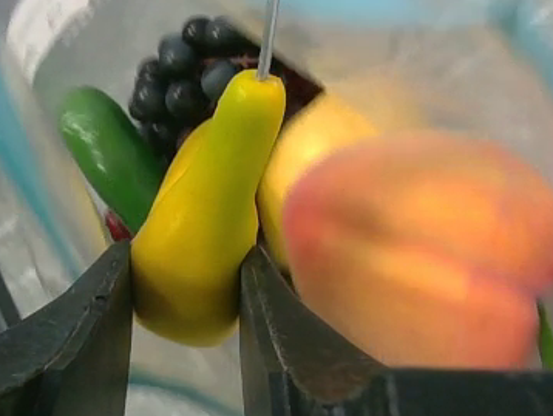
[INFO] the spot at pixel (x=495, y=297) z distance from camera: 15.0 cm
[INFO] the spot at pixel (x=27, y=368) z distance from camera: 7.4 cm
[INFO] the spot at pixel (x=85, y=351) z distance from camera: 8.3 cm
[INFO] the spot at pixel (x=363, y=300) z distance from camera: 15.8 cm
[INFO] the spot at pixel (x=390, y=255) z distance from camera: 15.6 cm
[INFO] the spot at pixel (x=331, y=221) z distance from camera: 16.4 cm
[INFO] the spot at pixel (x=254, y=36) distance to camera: 24.0 cm
